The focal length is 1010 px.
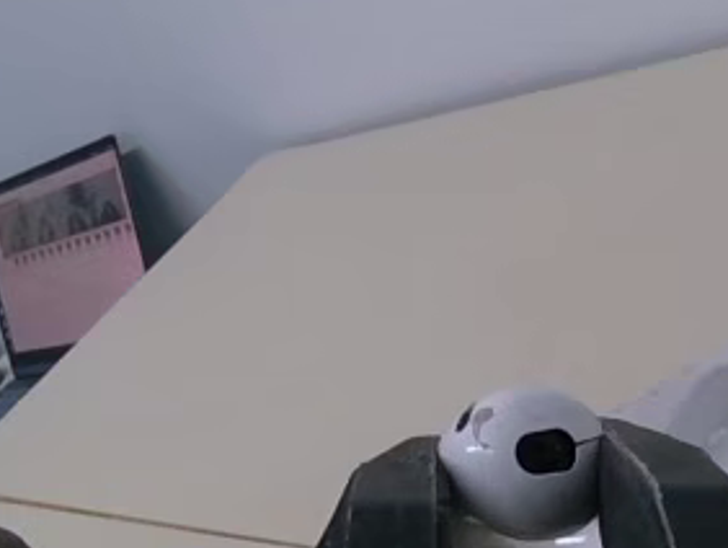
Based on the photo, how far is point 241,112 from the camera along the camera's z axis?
911 millimetres

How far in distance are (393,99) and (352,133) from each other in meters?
0.060

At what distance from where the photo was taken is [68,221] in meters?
1.070

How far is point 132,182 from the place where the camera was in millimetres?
1049

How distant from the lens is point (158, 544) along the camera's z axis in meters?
0.497

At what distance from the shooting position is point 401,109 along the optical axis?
0.817 meters

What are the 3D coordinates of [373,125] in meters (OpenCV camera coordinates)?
(0.009, -0.120, 0.842)

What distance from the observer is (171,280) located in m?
0.811

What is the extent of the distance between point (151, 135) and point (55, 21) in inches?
5.07

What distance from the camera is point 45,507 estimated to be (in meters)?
0.604

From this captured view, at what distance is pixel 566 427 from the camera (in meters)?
0.095

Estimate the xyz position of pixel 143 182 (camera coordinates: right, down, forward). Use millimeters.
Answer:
(-220, -89, 1039)

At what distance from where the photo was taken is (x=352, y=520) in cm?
7.8

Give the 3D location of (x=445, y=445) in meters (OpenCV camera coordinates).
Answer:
(0.008, 0.016, 0.095)
